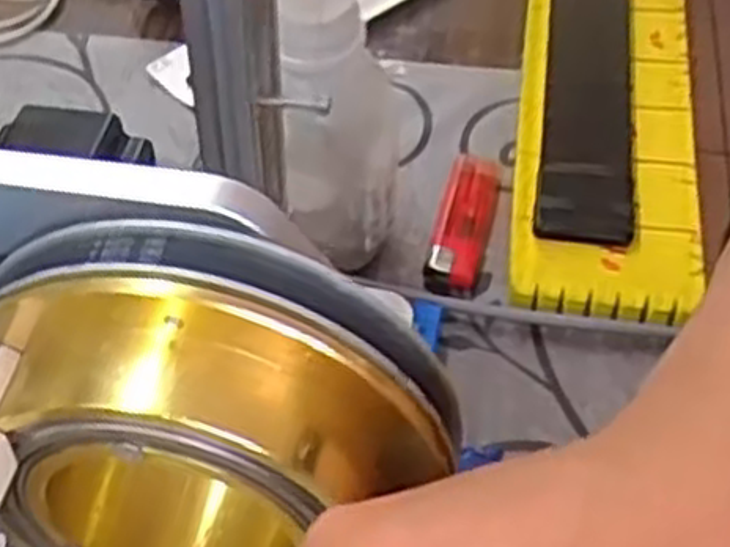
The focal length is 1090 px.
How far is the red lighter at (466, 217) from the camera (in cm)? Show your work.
Endpoints: (480, 159), (447, 296)
Real size ~ 6.4 cm
Size in pixels = sqrt((480 - 447)**2 + (296 - 159)**2) = 141 px
Depth = focal length * real size / size in pixels = 1090 * 6.4 / 141 = 49.5 cm
